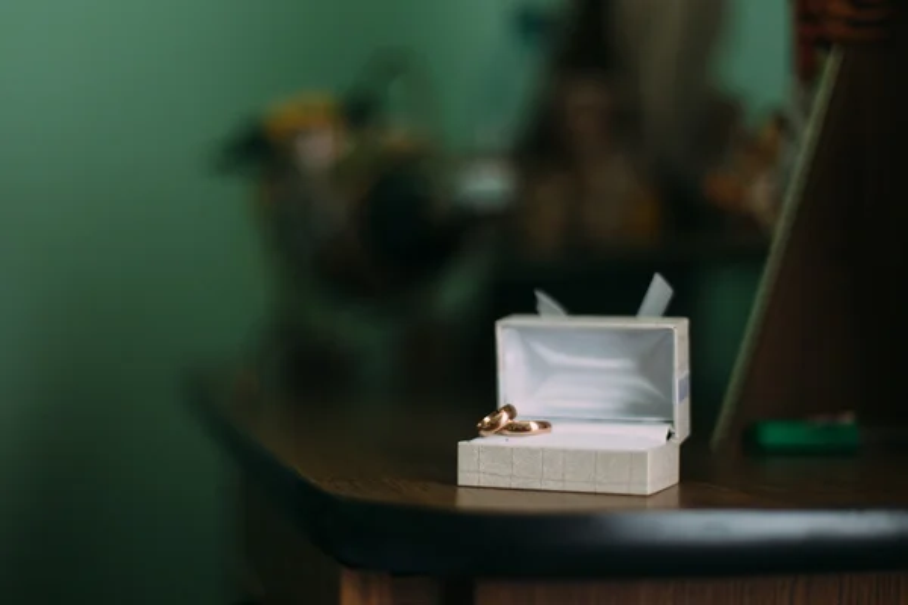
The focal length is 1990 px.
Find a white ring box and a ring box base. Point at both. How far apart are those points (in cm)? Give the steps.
White ring box: at (587, 403), depth: about 73.3 cm
Ring box base: at (566, 468), depth: about 67.3 cm
Difference in the image plane: about 2.2 cm
Depth difference = 73.3 - 67.3 = 6.0 cm
Total distance = sqrt(difference in the image plane^2 + depth difference^2) = sqrt(2.2^2 + 6.0^2) = 6.4 cm
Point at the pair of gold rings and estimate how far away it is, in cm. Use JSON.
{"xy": [510, 424], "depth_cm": 70.3}
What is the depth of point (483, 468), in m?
0.686
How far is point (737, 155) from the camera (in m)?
1.045
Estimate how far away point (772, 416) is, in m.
0.797
